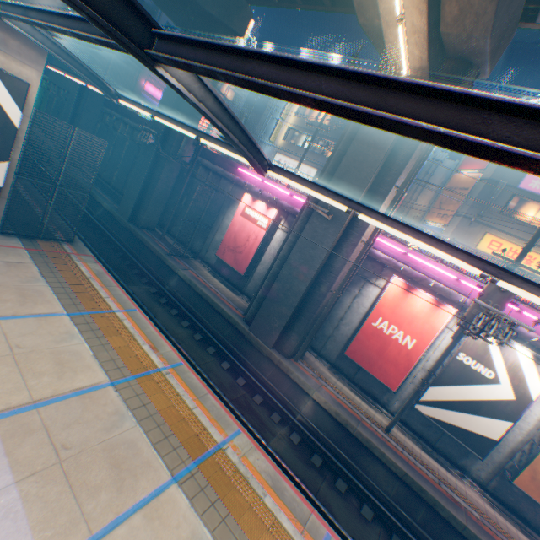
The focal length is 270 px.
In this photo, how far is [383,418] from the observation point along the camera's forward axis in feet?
39.5

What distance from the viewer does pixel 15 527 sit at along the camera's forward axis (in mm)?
3990

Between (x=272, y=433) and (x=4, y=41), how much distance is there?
1503cm

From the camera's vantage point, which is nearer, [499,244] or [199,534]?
[199,534]

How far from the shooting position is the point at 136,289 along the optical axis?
551 inches

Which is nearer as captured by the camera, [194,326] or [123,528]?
[123,528]

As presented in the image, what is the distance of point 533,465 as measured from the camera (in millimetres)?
9430

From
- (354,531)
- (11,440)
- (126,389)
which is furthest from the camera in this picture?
(354,531)

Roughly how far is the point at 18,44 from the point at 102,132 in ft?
71.8

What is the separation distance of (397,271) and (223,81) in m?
11.7

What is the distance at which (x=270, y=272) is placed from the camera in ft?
44.1

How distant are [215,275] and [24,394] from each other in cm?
1263

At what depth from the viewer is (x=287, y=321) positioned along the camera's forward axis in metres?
12.4

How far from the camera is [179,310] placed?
547 inches

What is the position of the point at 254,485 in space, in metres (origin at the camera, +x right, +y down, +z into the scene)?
(-0.37, 5.09, 6.37)

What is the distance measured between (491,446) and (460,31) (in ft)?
46.5

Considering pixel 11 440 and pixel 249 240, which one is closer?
pixel 11 440

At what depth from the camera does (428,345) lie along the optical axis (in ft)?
36.8

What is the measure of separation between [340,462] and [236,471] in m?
5.83

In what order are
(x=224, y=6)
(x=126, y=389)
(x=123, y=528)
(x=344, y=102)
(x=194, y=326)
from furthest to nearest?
(x=224, y=6), (x=194, y=326), (x=126, y=389), (x=123, y=528), (x=344, y=102)

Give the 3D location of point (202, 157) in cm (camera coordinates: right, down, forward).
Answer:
(-503, -834, 2000)

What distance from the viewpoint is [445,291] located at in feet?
37.5

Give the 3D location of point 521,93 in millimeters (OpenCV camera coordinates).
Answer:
(31115, -21912, 33469)
